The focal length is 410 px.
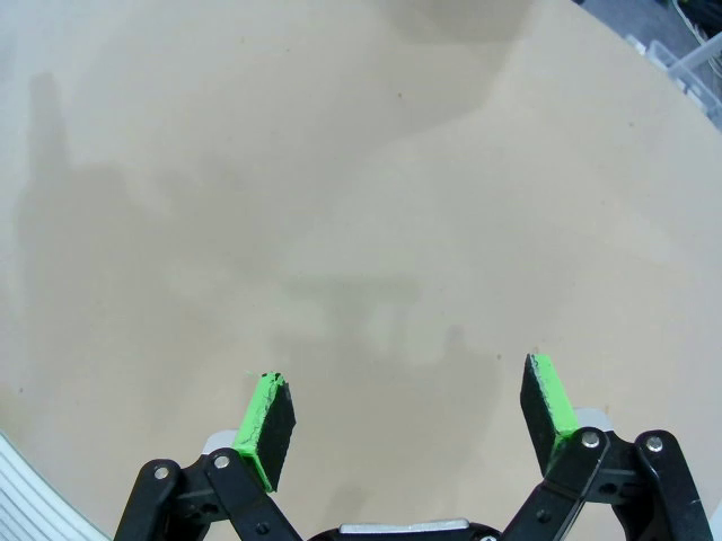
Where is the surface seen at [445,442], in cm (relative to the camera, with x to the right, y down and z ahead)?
(5.8, 10.2, 24.6)

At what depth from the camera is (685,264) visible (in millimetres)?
261

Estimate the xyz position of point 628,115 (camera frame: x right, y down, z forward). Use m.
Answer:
(0.235, -0.144, 0.277)

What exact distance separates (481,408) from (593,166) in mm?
200

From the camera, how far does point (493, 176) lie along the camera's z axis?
10.64 inches

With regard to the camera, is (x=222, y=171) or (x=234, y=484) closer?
(x=234, y=484)

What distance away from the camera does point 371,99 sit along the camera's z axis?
282 millimetres

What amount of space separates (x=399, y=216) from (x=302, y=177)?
0.071 metres

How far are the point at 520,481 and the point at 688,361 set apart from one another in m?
0.174

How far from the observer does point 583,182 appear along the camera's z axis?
269 millimetres

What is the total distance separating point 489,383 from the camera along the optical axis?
9.87 inches

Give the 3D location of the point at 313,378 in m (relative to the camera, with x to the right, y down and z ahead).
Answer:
(-0.026, 0.060, 0.253)

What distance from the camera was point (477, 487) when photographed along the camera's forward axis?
0.790ft

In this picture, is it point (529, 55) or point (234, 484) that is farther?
point (529, 55)

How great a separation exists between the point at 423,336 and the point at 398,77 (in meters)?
0.192

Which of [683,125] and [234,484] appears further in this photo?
[683,125]

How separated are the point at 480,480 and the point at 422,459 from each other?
0.141 feet

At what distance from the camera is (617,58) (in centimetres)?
28.6

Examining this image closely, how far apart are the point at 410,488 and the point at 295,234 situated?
7.20 inches

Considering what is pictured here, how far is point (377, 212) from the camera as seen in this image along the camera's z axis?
10.63 inches

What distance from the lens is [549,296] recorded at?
258mm
